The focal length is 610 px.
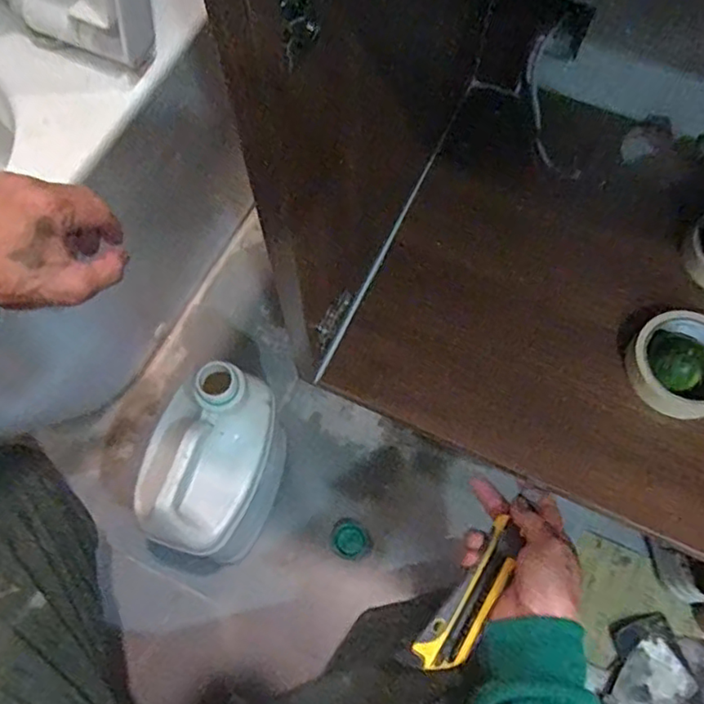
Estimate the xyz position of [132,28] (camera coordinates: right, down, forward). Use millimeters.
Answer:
(-169, -249, 471)

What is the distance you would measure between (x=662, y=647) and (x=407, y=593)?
297 millimetres

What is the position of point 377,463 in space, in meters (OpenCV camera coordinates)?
(0.033, 0.144, 0.793)

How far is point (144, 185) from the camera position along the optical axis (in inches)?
23.31

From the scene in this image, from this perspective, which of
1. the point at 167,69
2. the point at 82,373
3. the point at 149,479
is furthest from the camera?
the point at 82,373

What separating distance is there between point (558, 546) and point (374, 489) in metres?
0.327

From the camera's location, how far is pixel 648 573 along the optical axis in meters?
0.725

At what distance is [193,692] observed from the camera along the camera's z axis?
690 mm

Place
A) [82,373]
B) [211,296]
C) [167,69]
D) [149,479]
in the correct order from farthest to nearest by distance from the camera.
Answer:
[211,296]
[82,373]
[149,479]
[167,69]

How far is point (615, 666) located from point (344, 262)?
0.550m

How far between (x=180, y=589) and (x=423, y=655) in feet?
1.216

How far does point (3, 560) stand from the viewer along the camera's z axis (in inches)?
20.43

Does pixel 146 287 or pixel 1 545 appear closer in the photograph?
pixel 1 545

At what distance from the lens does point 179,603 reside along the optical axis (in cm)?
71.9

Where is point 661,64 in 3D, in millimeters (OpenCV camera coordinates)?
(318, -295, 629)

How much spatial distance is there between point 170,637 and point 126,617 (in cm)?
5.4

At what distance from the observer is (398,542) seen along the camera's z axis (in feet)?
2.459

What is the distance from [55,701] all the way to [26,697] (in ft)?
0.070

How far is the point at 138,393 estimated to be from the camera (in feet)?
2.732

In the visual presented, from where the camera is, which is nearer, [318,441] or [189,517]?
[189,517]

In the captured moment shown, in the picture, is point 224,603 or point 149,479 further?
point 224,603

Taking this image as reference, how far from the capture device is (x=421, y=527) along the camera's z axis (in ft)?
2.468

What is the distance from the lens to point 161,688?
685mm
